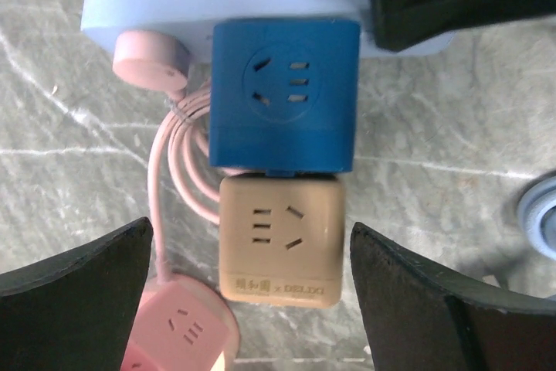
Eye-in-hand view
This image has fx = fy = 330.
The pink round socket at (150, 56) — how wide is it in reality (centimetres)? Answer in JSON. Answer: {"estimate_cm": 3.6}
What depth would a depth sensor at the camera report for the pink round socket at (150, 56) (centimetres)? Answer in JSON. Answer: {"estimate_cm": 15.9}
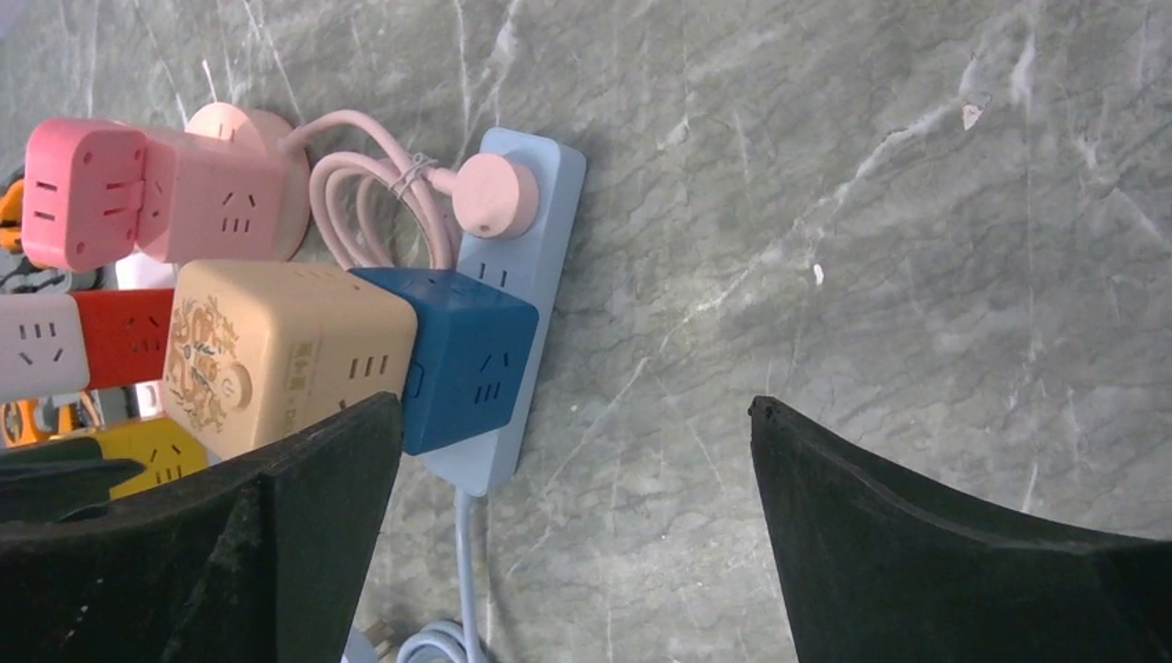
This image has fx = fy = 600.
What depth would a depth sensor at the camera report for the plug at (290, 339) (centimetres)? Answer in JSON. Answer: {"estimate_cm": 17.4}
